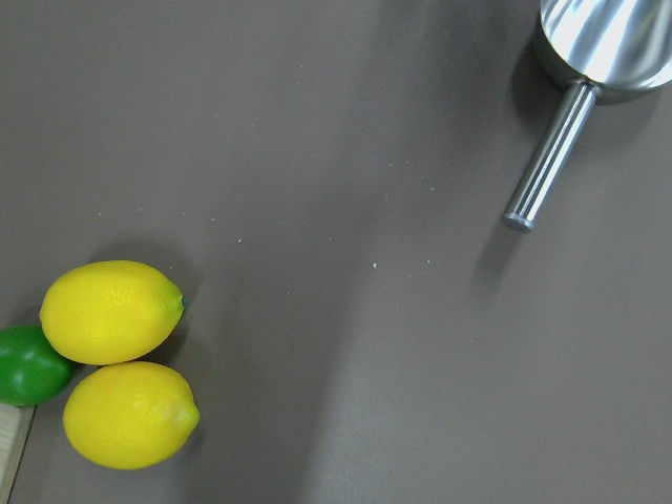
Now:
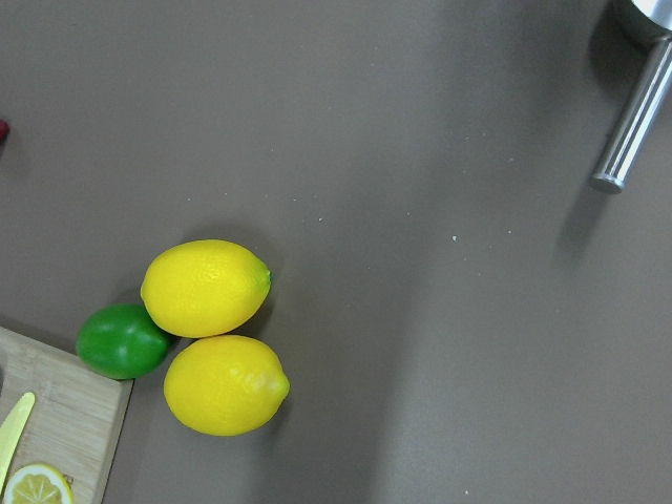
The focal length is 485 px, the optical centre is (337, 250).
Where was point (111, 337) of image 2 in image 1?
[7, 363]
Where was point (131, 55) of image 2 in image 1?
[40, 54]
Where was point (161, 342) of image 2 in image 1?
[62, 368]
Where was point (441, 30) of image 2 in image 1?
[368, 53]
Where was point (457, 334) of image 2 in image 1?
[374, 362]
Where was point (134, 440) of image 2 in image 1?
[35, 468]
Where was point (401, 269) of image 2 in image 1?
[321, 294]
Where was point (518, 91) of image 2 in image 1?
[441, 120]
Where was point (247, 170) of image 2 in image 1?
[163, 186]
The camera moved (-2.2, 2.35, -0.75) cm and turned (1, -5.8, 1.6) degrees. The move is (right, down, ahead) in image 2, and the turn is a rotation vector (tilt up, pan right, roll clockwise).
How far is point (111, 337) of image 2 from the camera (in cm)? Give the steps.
Match in image 1: (7, 363)
Lens distortion: small
With the camera's turn undone = (7, 363) rotated by (-1, 5.8, -1.6) degrees = (76, 373)
Parallax in y = 373 − 337 = 36 px
Pixels from centre = 373 − 250 = 123 px
Depth = (focal length × move down − pixels from centre × move ahead) / parallax = (485 × 2.35 − 123 × (-0.75)) / 36 = (1139.75 − (-92.25)) / 36 = 1232 / 36 = 34.2 cm
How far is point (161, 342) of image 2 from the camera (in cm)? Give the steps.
Match in image 1: (62, 368)
Lens distortion: small
With the camera's turn undone = (62, 368) rotated by (-1, 5.8, -1.6) degrees = (126, 378)
Parallax in y = 378 − 342 = 36 px
Pixels from centre = 378 − 250 = 128 px
Depth = (focal length × move down − pixels from centre × move ahead) / parallax = (485 × 2.35 − 128 × (-0.75)) / 36 = (1139.75 − (-96)) / 36 = 1235.75 / 36 = 34.3 cm
